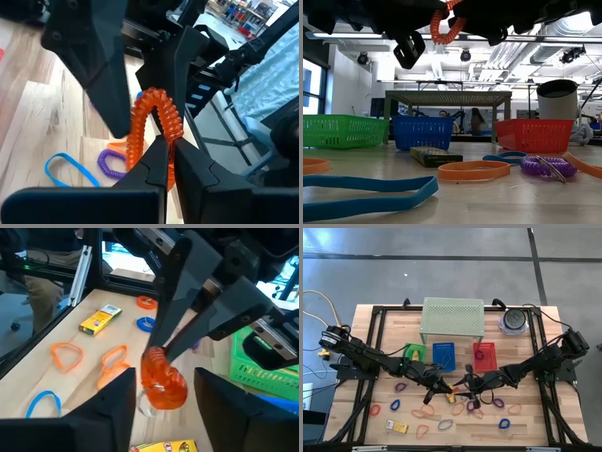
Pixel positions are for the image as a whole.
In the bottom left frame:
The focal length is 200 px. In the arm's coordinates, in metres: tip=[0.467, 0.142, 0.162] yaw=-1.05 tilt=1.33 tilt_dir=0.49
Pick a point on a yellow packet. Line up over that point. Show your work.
Yellow packet: at (100, 319)
Where the gripper would land: (169, 373)
Error right in the picture ≈ -0.100 m
Error up in the picture ≈ 0.287 m
Picture right, in the arm's axes = (cos(yaw), sin(yaw)) = (cos(-1.05), sin(-1.05)) = (0.498, -0.867)
Picture up, in the arm's axes = (-sin(yaw), cos(yaw)) = (0.867, 0.498)
Move = error right × picture right + error up × picture up = -0.100 × (0.498, -0.867) + 0.287 × (0.867, 0.498) = (0.199, 0.230) m
Target = tip + move = (0.467, 0.142) + (0.199, 0.230) = (0.666, 0.372) m
Length of the move = √(0.199² + 0.230²) = 0.304 m
Already lined up (within 0.02 m)? 0.304 ≥ 0.02, so no
